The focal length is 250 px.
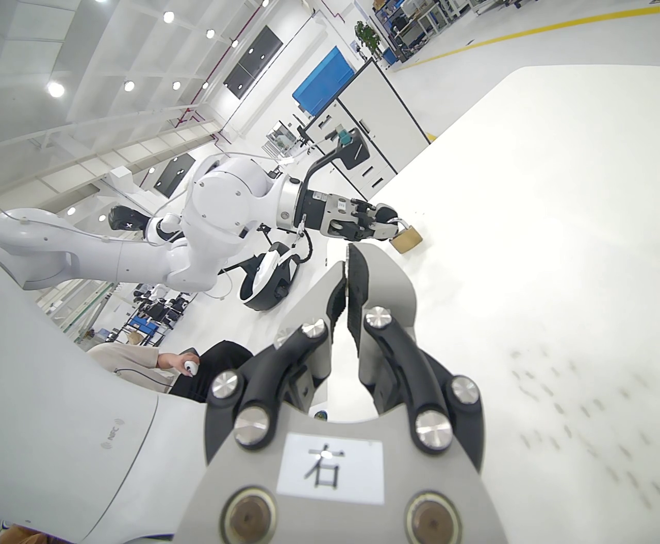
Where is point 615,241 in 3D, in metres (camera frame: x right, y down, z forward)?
(0.234, -0.012, 0.197)

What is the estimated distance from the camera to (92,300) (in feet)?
13.86

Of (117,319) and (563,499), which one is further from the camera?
(117,319)

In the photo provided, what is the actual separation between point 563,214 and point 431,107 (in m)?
3.20

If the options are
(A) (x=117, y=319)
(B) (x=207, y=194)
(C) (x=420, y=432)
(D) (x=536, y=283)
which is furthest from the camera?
(A) (x=117, y=319)

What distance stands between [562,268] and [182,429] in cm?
52.1

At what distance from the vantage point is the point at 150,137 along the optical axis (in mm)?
4844

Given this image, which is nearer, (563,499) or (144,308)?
(563,499)

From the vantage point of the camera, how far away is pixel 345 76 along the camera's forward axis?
196.7cm

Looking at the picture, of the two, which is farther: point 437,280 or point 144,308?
point 144,308

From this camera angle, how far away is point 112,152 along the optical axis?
416.7 cm

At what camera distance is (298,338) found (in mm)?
82

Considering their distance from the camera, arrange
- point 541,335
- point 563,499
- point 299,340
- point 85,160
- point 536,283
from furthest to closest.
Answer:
1. point 85,160
2. point 536,283
3. point 541,335
4. point 563,499
5. point 299,340

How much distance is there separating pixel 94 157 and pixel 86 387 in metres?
5.55

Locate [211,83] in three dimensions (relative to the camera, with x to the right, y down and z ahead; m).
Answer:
(-2.704, -3.702, 5.103)

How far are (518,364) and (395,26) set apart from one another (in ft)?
19.91

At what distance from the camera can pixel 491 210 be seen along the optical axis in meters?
0.32

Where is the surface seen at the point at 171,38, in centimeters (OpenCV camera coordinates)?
(-267.9, -350.4, 368.8)

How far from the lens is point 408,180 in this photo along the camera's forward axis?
562 mm

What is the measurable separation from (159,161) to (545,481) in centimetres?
631.9

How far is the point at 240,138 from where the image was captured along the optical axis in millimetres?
5574

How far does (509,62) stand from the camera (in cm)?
214.0

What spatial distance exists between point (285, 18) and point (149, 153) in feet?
12.43
